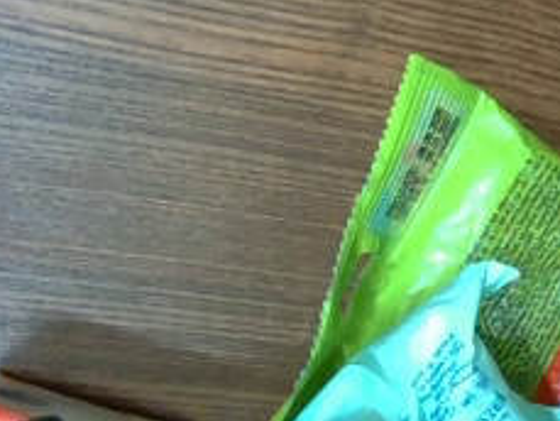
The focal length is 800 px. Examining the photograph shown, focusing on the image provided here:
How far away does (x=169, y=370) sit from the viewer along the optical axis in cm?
23.0

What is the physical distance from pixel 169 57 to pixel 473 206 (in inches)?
3.46

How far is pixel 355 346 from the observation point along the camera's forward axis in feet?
0.691

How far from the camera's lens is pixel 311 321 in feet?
0.744

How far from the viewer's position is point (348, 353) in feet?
0.691

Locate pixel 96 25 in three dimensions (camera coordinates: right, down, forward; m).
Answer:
(-0.045, -0.047, 0.217)

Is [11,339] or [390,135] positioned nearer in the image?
[390,135]

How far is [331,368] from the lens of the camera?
21.0cm

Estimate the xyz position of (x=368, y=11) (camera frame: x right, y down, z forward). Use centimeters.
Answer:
(2.4, -5.4, 21.4)

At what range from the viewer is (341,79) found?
21.7 cm

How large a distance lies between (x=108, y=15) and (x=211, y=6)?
0.083ft

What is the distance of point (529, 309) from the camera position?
210mm

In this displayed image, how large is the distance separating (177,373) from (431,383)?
8.0 cm

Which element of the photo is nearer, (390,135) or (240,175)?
(390,135)

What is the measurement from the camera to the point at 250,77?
21.8cm

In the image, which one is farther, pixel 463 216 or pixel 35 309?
pixel 35 309

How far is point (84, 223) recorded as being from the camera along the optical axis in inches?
8.85

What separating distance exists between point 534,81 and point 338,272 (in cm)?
7.7

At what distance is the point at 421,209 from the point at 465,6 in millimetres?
58

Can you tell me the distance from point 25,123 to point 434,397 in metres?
0.124

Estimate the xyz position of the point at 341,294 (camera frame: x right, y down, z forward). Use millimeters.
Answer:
(16, 22, 207)
